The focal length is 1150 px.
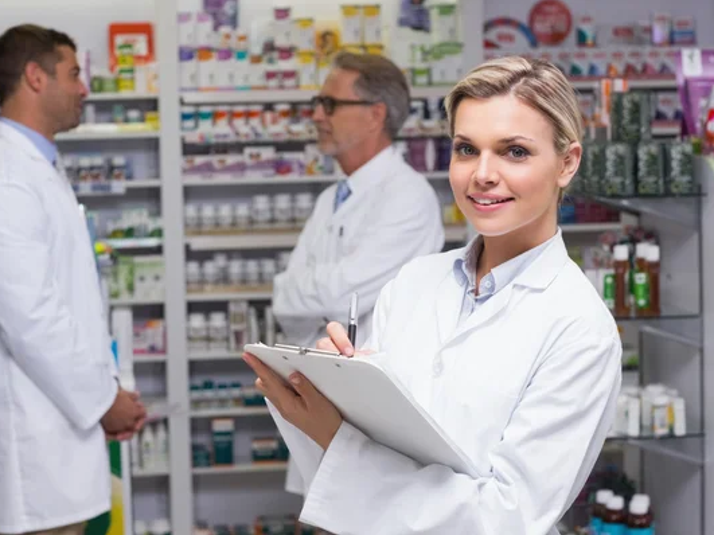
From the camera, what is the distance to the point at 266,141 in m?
6.24

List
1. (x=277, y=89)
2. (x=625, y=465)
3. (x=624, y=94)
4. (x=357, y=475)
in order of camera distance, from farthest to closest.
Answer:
(x=277, y=89) → (x=625, y=465) → (x=624, y=94) → (x=357, y=475)

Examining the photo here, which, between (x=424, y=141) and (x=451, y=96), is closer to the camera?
(x=451, y=96)

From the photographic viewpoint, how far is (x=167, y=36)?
19.1 feet

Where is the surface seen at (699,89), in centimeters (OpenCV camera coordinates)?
(111, -58, 374)

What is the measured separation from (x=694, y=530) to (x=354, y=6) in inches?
134

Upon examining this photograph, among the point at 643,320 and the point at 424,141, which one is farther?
the point at 424,141

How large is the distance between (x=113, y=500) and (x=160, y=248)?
3.06 m

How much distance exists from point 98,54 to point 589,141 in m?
3.55

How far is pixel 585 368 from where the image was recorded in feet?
5.37

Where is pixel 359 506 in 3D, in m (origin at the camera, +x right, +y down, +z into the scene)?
(0.00, 0.34, 1.65)

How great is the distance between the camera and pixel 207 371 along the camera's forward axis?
21.6 feet

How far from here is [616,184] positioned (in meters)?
3.54

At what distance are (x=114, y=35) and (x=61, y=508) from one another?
3591 millimetres

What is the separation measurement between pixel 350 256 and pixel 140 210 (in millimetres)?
2736

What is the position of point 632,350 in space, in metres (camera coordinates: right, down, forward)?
(1.37, 0.41, 5.74)

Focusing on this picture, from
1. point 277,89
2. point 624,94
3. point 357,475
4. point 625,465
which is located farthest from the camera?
point 277,89

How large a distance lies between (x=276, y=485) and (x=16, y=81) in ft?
12.3

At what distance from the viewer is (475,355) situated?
170 centimetres

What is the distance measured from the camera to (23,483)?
317 centimetres

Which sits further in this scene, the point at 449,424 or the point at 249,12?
the point at 249,12

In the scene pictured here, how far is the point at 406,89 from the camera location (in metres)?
4.07

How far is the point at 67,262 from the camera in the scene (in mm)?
3229
